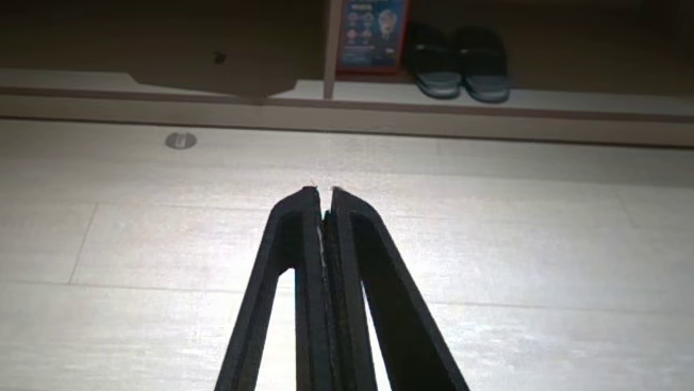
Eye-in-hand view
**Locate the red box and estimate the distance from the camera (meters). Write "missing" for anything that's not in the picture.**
375,27, 1.38 m

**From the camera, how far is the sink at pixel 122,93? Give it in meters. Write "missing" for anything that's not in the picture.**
missing

